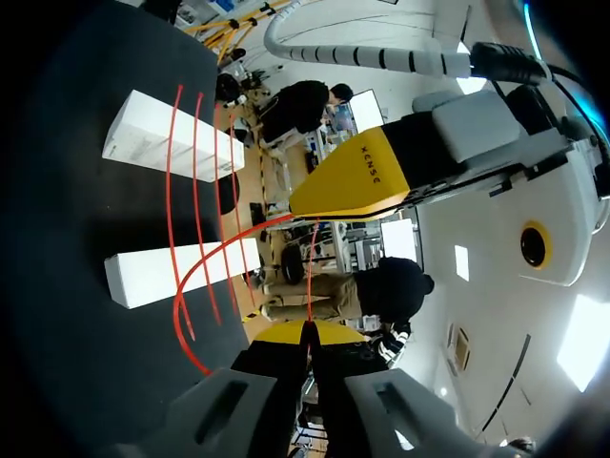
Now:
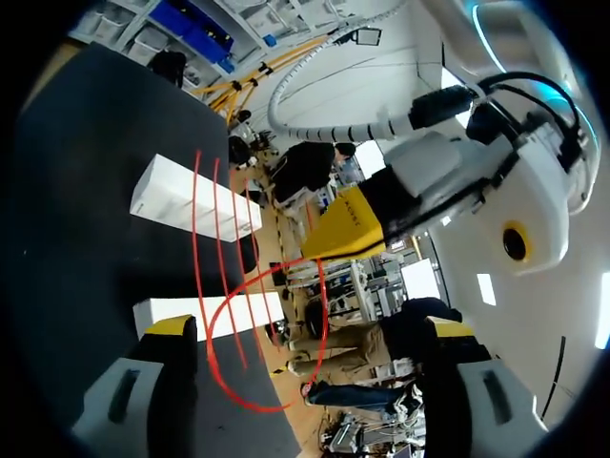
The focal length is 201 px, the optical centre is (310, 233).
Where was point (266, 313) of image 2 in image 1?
[242, 261]
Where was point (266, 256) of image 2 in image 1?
[246, 196]
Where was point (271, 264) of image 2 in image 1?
[250, 205]
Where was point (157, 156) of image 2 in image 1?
[134, 91]
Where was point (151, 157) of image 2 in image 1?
[127, 94]
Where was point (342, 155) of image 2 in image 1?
[338, 99]
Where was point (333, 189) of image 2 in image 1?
[322, 134]
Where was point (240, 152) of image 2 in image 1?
[230, 89]
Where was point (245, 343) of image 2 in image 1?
[218, 294]
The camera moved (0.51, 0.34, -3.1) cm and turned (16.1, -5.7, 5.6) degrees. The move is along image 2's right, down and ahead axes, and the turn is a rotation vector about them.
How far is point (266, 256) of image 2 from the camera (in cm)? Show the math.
In image 1: (246, 196)
Lens distortion: small
Corrected for the turn = (246, 196) rotated by (-16.1, 5.7, -5.6) degrees = (267, 258)
Disparity in y = 258 - 256 = 2 px, too small to triangulate
Estimated depth ≈ 194.6 cm
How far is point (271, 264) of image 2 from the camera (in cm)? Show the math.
In image 1: (250, 205)
Lens distortion: small
Corrected for the turn = (250, 205) rotated by (-16.1, 5.7, -5.6) degrees = (271, 267)
Disparity in y = 267 - 264 = 3 px, too small to triangulate
Estimated depth ≈ 195.9 cm
